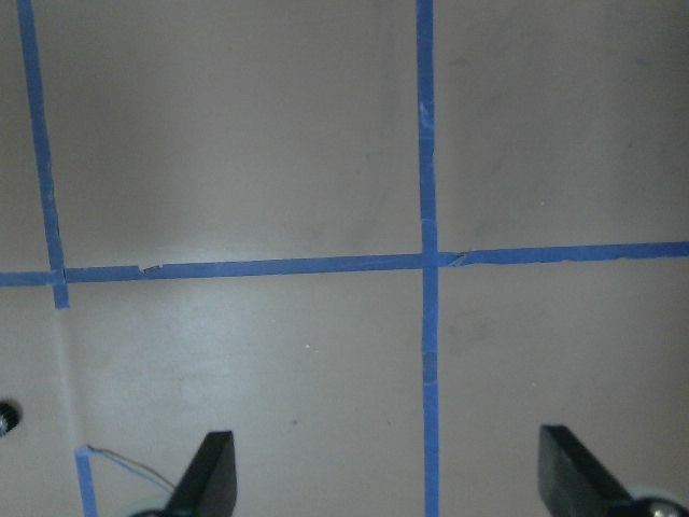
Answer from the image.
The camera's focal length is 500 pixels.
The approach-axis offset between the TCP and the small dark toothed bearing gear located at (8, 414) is 17.8 cm.
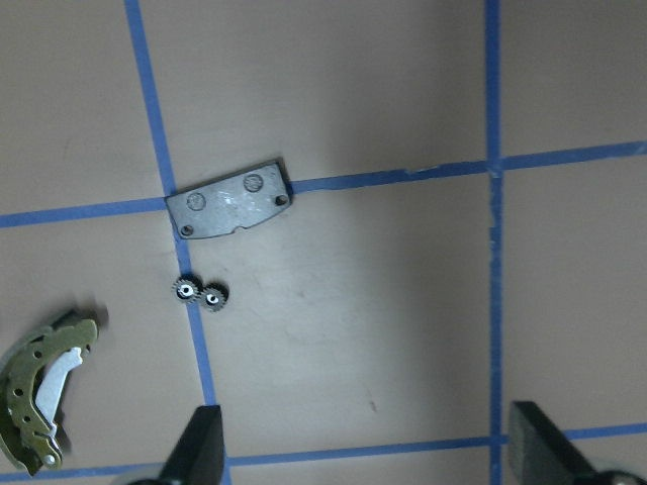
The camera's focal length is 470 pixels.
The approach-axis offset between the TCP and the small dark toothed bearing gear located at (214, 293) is 20.6 cm.
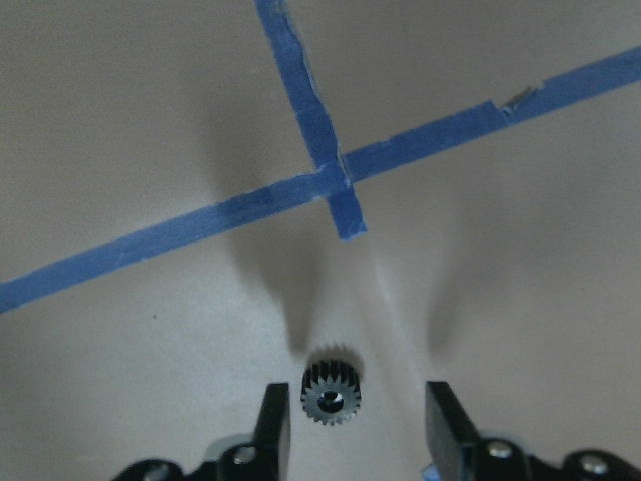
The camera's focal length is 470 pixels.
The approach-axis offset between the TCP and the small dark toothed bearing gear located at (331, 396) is 0.9 cm.
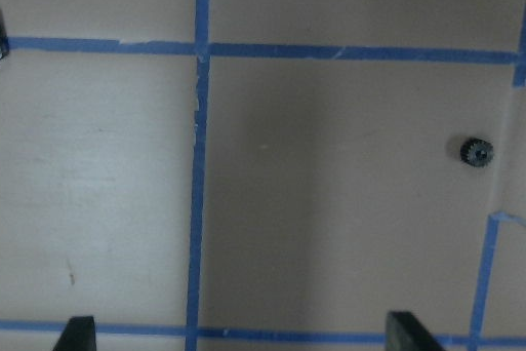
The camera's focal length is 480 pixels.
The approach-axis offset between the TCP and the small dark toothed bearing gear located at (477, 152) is 21.9 cm.
